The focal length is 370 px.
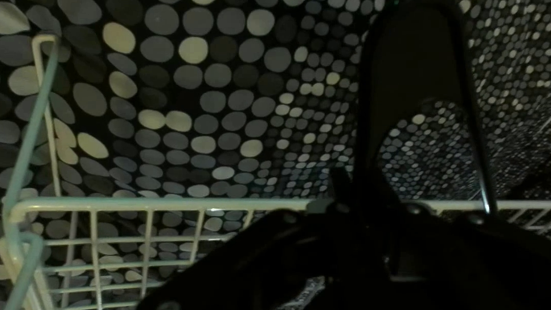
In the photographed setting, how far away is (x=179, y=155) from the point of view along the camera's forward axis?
354mm

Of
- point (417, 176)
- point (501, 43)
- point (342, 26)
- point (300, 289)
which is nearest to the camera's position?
point (300, 289)

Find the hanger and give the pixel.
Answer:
(416, 57)

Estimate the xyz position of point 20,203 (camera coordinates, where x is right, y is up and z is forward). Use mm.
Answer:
(-121, -23, 182)

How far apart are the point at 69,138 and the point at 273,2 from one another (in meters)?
0.226

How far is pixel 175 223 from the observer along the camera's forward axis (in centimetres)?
44.1

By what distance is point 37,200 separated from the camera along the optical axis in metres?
0.184

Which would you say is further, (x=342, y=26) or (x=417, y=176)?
(x=417, y=176)

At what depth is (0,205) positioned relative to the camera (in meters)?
0.375

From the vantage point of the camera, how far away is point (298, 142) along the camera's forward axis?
38.5 cm

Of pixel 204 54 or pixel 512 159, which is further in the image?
pixel 512 159

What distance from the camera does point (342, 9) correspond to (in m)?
0.301

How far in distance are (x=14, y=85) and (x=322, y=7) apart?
255 mm

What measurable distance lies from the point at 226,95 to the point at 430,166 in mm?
277

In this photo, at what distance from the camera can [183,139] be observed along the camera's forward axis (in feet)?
1.113

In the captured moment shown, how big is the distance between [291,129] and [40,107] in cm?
21.0

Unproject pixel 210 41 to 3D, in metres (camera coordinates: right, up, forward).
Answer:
(-0.050, 0.087, 0.289)

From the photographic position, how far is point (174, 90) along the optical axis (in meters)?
0.305
